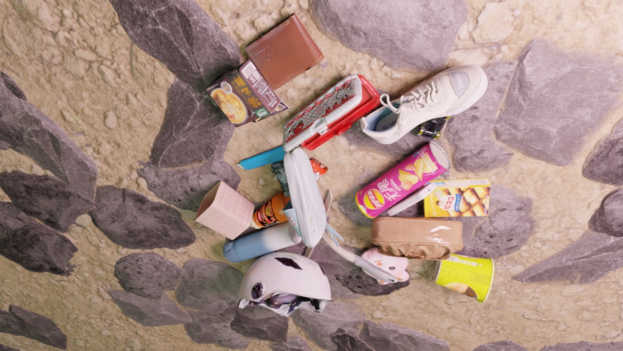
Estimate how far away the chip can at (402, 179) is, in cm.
96.6
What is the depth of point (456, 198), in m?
0.983
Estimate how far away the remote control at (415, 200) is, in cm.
98.2
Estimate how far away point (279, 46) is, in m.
0.825
